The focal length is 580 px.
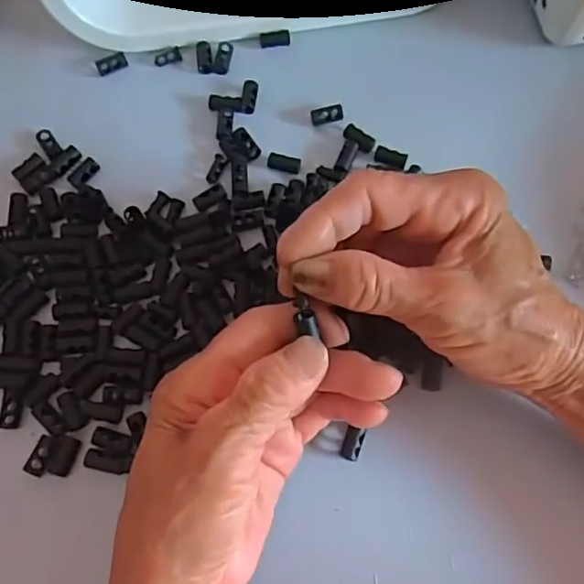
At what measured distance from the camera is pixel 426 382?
0.28 m

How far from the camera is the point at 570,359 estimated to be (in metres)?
0.21

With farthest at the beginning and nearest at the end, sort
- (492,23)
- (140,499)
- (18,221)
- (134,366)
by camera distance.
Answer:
(492,23) → (18,221) → (134,366) → (140,499)

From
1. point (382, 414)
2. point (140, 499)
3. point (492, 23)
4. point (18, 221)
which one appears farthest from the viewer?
point (492, 23)

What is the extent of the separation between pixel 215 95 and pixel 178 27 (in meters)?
0.05

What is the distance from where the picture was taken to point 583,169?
32.0 cm

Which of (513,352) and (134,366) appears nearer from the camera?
(513,352)

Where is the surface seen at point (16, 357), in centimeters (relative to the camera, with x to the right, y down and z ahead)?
(-13.5, 3.2, 28.2)

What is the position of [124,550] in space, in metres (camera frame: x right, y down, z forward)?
(-0.060, 0.092, 0.205)

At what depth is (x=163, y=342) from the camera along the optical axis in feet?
0.93

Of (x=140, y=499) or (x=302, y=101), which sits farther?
(x=302, y=101)

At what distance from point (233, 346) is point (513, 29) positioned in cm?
26.5

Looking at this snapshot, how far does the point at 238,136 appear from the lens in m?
0.32

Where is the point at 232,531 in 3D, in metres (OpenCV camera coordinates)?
(-0.021, 0.084, 0.202)

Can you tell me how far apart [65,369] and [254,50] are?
0.700 ft

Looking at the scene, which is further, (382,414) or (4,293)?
(4,293)

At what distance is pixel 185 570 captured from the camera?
0.638ft

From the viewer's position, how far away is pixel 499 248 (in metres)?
0.21

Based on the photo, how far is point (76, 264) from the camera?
0.30 metres

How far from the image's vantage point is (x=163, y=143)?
330 mm

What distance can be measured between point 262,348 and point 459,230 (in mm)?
88

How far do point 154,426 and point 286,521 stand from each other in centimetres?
8.8

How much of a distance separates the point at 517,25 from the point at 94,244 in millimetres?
278
